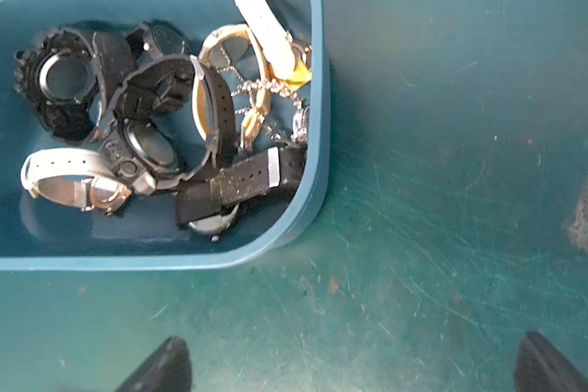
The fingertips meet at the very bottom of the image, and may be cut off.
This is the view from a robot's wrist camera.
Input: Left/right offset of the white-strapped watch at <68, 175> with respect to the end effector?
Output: Left 15.4 cm
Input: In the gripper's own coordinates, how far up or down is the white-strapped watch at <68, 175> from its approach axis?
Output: Down 2.6 cm
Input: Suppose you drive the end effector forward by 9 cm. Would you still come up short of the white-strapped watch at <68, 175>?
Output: Yes
